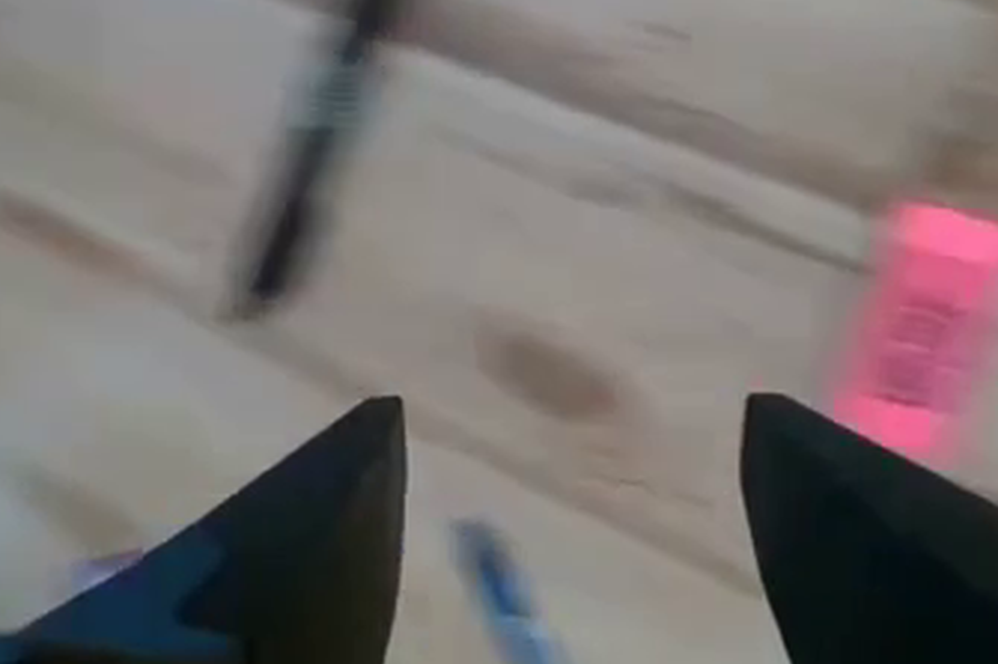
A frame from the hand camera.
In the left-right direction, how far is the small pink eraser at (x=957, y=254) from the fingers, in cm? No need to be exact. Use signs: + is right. +8
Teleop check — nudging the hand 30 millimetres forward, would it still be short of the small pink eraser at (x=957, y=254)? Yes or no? yes
